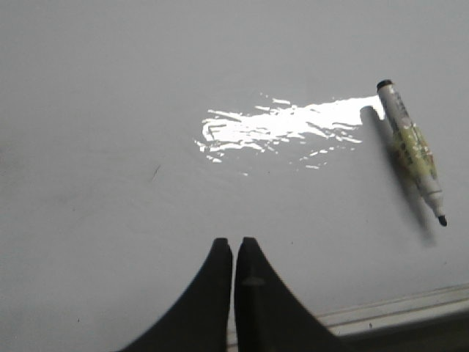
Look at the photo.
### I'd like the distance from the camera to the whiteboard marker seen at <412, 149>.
28.3 centimetres.

